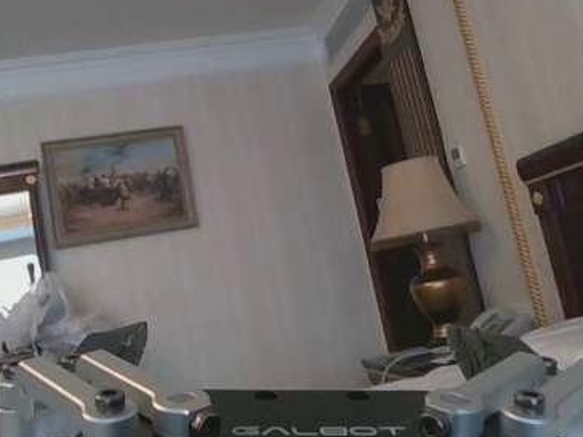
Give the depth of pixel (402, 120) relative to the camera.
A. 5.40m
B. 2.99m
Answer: B. 2.99m
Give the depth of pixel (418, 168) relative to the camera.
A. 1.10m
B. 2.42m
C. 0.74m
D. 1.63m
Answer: B. 2.42m
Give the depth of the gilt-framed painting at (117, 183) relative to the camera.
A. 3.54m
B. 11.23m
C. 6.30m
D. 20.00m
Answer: A. 3.54m
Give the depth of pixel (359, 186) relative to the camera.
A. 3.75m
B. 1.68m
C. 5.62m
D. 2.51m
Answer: A. 3.75m
